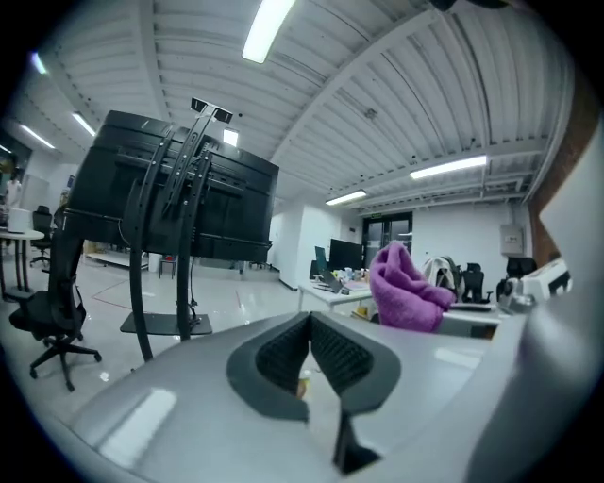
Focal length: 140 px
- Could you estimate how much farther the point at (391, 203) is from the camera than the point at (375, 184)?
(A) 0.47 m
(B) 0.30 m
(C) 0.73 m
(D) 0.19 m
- C
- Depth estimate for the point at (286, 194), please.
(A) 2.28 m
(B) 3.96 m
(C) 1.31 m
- B
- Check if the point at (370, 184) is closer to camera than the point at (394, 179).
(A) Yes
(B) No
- B
